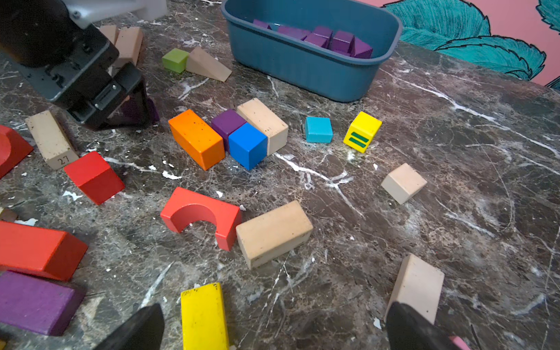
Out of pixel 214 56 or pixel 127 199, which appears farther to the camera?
pixel 214 56

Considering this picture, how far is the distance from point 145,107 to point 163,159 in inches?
2.12

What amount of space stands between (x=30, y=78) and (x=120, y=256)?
5.88 inches

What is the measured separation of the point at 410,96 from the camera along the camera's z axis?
1.199 feet

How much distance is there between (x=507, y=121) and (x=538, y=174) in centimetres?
9.1

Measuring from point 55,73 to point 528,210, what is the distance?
473 millimetres

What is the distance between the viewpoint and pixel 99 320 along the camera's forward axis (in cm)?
16.4

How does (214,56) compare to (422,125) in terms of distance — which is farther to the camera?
(214,56)

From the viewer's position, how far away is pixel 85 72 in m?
0.181

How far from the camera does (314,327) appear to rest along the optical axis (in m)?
0.177

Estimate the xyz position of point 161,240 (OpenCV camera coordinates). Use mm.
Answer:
(-109, 56, 203)

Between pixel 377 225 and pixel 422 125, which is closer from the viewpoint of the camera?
pixel 377 225

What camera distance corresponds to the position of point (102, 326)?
16.2cm

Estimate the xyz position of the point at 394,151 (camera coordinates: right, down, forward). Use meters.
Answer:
(0.143, -0.027, 0.296)

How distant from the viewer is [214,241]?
0.679 feet

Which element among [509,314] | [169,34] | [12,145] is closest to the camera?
[509,314]

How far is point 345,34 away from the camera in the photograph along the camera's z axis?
1.284ft

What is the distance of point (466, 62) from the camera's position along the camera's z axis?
443 mm

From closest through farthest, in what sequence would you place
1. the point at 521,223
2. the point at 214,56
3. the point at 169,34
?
the point at 521,223 < the point at 214,56 < the point at 169,34

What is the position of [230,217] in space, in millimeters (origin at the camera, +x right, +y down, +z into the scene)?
(-42, 34, 190)

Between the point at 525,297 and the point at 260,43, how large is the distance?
0.383 m

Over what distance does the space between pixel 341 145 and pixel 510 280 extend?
0.655ft

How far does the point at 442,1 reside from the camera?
0.444 metres
